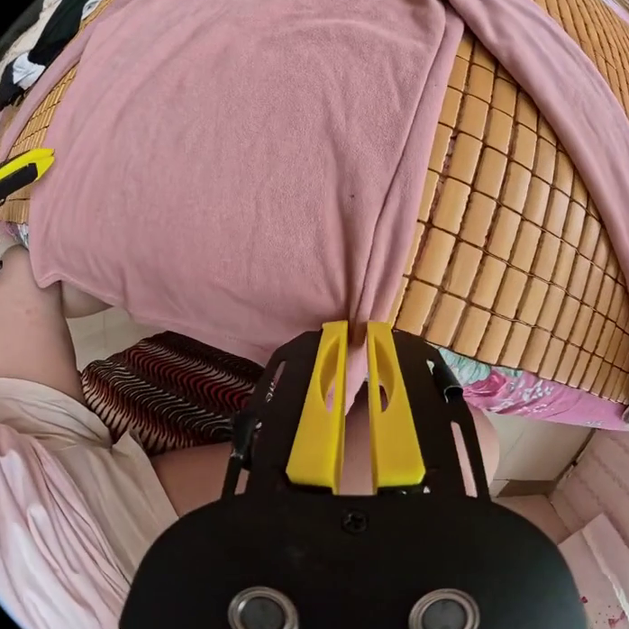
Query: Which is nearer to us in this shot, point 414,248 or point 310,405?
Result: point 310,405
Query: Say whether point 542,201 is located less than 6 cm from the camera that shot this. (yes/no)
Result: No
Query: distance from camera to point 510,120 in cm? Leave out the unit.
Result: 11.5
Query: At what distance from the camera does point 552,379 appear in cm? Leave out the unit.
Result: 15.1
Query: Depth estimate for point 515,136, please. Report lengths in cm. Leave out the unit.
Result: 11.8
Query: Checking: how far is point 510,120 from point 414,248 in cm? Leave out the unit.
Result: 13.1
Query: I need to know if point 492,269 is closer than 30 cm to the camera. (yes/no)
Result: Yes
